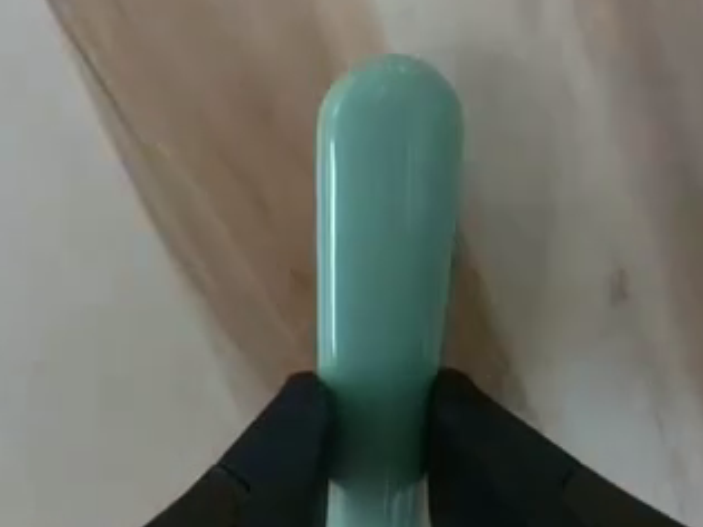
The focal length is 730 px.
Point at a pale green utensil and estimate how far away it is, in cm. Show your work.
Location: (389, 121)
Edges: (318, 367), (436, 367)
Apparent span = 436 - 318 = 118 px
True span ≈ 1.6 cm
Depth = focal length * true span / apparent span = 730 * 1.6 / 118 = 9.9 cm
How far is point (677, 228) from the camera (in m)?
0.110
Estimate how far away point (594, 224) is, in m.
0.111
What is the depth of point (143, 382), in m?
0.123
